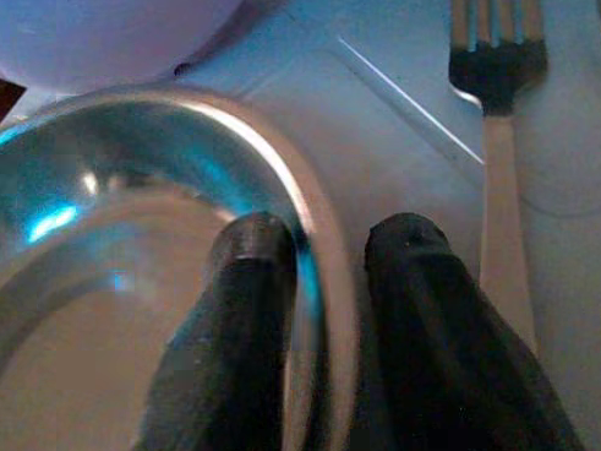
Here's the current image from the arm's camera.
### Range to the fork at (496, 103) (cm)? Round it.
Estimated at 12cm.

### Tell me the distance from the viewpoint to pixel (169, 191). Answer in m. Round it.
That's 0.15m.

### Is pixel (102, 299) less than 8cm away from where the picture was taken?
no

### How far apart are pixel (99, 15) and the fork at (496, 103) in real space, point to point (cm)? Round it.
Approximately 11cm.

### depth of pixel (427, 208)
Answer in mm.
I'd say 114mm.

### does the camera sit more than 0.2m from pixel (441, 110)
no

